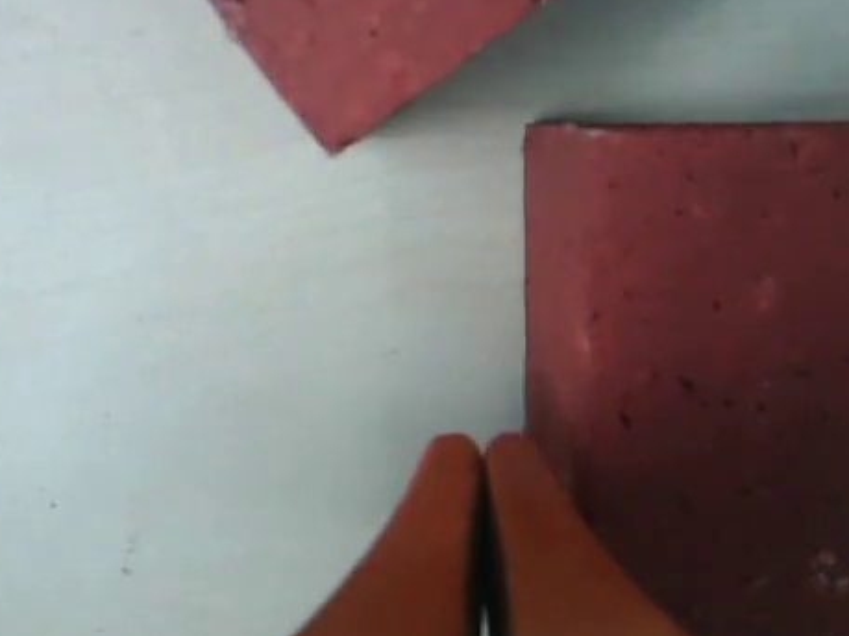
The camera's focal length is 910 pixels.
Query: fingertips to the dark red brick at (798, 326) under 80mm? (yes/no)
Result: Yes
